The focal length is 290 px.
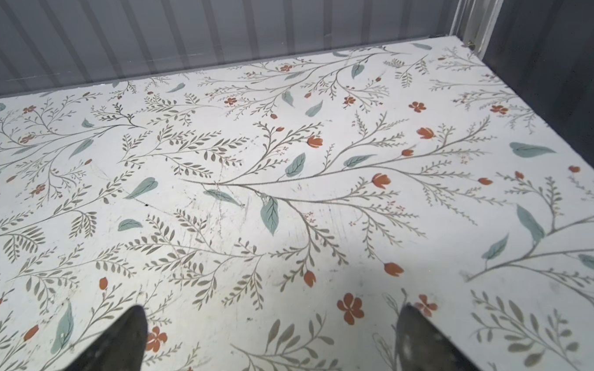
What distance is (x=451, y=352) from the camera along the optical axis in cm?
8.0

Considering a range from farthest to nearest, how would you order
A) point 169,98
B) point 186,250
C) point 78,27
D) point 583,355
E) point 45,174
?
point 78,27
point 169,98
point 45,174
point 186,250
point 583,355

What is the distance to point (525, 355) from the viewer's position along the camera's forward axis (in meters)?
0.179

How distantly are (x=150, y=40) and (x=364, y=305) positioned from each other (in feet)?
1.428

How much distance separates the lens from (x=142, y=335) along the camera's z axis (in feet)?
0.306

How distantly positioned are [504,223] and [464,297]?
0.066 m

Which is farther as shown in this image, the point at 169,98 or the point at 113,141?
the point at 169,98

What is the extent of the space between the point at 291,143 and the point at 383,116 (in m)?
0.100

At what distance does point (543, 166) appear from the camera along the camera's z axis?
0.255m

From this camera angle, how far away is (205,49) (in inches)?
16.83

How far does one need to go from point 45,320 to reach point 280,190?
190 millimetres

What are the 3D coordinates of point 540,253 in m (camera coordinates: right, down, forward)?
(0.159, 0.040, 0.212)

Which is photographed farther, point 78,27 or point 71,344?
point 78,27

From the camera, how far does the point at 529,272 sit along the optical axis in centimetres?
20.5

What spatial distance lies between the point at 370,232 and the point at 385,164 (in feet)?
0.226

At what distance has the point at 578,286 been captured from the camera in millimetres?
198

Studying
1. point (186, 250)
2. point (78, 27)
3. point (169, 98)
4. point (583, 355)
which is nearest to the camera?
point (583, 355)

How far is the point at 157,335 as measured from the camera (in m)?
0.193

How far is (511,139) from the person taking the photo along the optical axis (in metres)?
0.275

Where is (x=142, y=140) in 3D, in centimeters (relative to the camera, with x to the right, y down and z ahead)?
(-17.5, -4.8, 31.5)

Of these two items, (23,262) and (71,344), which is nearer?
(71,344)

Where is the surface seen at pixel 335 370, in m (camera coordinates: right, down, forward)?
(0.020, 0.096, 0.178)

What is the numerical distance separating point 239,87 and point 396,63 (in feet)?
0.659
